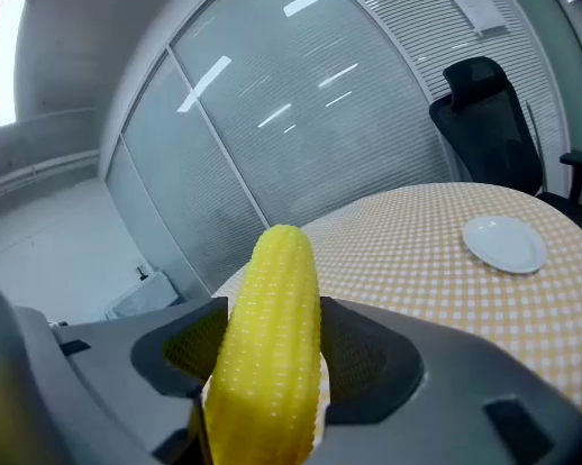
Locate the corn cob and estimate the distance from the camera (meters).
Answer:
(267, 356), 0.066 meters

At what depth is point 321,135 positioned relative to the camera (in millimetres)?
760

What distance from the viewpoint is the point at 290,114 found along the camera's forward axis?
0.746 m

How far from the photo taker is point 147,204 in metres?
1.389

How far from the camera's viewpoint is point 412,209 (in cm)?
45.7

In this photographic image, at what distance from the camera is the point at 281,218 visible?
1.038 meters

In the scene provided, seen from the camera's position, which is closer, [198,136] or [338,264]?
[338,264]

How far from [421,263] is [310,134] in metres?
0.748

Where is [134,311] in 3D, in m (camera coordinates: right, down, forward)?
(-1.868, 1.026, 1.504)

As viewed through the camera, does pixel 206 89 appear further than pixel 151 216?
No

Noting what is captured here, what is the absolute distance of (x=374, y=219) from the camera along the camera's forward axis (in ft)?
1.765

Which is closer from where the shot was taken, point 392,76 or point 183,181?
point 392,76

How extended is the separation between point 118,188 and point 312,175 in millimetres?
2333

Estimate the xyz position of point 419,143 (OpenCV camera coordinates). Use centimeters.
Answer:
(62.0, -40.4, 64.9)

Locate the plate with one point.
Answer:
[503,244]

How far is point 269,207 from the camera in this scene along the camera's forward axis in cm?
102.9

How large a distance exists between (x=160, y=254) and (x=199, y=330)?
228.4 cm

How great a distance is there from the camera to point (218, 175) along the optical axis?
1016mm

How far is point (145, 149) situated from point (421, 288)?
1913 millimetres
